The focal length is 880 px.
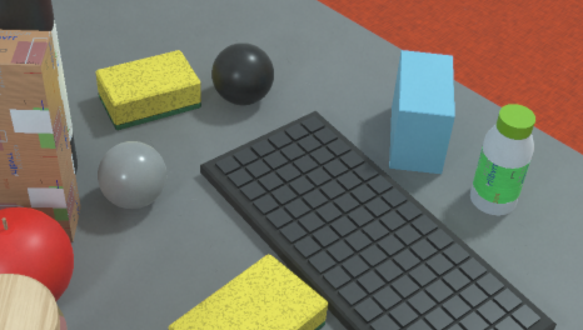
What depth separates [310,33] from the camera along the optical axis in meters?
0.950

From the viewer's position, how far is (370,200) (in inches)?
29.87

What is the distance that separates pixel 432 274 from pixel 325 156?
0.503 ft

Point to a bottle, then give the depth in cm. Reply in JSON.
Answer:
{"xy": [504, 161], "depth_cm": 72.7}

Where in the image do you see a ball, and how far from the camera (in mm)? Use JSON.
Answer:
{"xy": [243, 74], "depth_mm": 818}

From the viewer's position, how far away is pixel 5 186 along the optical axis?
68.2cm

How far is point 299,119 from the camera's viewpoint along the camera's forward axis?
829 millimetres

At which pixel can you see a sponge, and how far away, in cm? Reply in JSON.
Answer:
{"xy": [148, 89], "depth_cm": 82.0}

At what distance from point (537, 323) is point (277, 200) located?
23.4cm

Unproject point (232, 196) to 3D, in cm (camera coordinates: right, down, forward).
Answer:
(-5.0, 2.7, 75.6)

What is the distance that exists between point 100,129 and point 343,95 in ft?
0.778

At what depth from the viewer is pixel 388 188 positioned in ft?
2.514

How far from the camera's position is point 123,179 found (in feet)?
2.360

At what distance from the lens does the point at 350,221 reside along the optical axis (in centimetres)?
73.6

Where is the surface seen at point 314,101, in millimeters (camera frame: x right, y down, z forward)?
(23, -62, 869)

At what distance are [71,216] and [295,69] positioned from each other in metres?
0.293

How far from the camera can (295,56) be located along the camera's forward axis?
3.016 feet
